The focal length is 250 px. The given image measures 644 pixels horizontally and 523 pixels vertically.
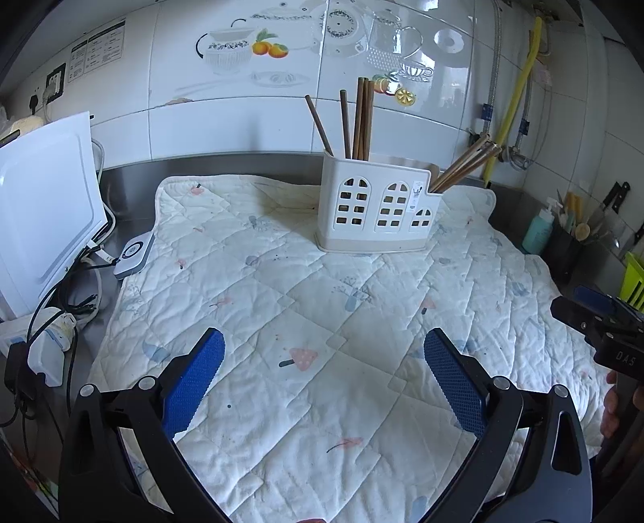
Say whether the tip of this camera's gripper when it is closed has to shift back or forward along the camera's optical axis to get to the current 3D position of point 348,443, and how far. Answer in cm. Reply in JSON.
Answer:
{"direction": "forward", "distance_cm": 2.6}

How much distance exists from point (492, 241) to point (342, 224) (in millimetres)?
384

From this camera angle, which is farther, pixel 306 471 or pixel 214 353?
pixel 306 471

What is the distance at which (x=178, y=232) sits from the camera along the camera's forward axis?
371 mm

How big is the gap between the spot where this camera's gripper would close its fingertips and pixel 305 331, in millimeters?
124

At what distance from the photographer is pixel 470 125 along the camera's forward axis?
444 millimetres

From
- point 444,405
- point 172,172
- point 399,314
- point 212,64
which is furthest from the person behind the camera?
point 172,172

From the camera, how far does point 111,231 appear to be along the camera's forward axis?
1.204 ft

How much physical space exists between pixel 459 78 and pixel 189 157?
58.6 cm

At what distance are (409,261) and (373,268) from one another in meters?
0.068

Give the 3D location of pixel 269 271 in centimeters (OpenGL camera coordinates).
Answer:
(-7.2, -1.5, -31.8)

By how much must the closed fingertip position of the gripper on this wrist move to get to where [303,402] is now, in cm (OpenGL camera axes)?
(-1.8, -8.5, -5.4)

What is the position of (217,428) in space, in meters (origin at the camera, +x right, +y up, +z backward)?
(-0.085, -0.134, -0.150)

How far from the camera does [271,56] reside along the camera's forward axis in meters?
0.318

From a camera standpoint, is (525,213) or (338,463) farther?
(525,213)

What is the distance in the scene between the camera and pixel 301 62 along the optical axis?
1.102 feet

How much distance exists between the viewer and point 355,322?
26.5cm

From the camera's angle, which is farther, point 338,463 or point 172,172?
point 172,172

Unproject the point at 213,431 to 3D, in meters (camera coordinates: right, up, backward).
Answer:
(-0.088, -0.136, -0.148)

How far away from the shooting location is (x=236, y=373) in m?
0.197

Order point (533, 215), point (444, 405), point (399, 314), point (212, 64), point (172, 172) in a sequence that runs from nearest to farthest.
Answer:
1. point (444, 405)
2. point (399, 314)
3. point (212, 64)
4. point (172, 172)
5. point (533, 215)

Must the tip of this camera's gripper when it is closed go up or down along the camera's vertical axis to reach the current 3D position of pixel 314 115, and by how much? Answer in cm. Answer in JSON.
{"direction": "up", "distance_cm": 24.0}

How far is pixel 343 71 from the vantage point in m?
0.356

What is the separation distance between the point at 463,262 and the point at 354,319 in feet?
0.841

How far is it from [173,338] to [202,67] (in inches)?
17.20

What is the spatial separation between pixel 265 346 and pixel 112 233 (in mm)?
427

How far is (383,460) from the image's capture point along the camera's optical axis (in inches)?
5.67
